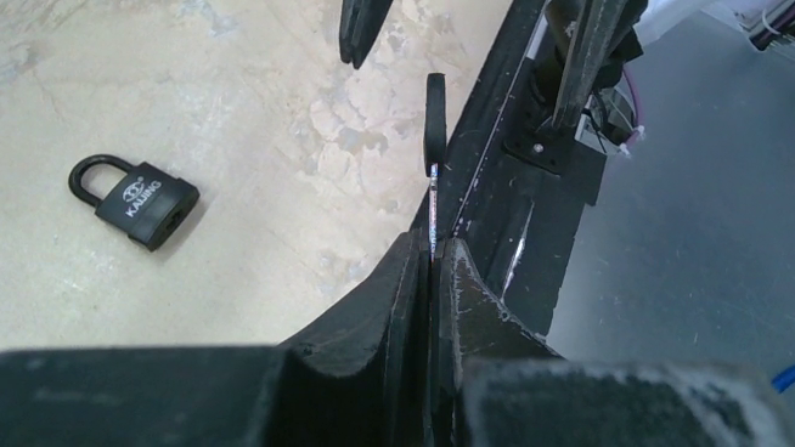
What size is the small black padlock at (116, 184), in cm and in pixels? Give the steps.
Physical size ≈ 9.3 cm
Edges: (79, 162), (180, 223)
Apparent size = √((180 - 79)² + (223 - 162)²) = 118 px
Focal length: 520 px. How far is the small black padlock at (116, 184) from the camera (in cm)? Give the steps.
Distance = focal length × physical size / apparent size = 520 × 9.3 / 118 = 41.0 cm
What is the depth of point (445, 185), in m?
0.502
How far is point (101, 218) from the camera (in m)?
0.384
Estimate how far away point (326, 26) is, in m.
0.539
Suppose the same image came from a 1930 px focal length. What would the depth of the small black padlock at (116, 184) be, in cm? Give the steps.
Distance = focal length × physical size / apparent size = 1930 × 9.3 / 118 = 152.1 cm
